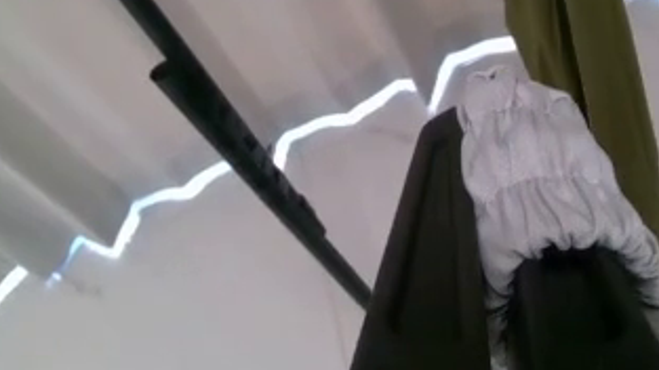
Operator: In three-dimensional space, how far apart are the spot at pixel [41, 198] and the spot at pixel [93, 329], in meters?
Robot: 0.299 m
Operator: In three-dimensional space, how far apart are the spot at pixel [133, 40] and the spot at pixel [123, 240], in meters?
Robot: 0.505 m
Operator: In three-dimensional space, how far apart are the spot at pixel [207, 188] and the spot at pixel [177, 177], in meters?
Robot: 0.075 m
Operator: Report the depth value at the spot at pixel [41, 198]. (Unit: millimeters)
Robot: 1538 mm
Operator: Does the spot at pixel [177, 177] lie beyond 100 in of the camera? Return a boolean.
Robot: False
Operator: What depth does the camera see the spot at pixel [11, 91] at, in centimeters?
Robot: 140.9 cm
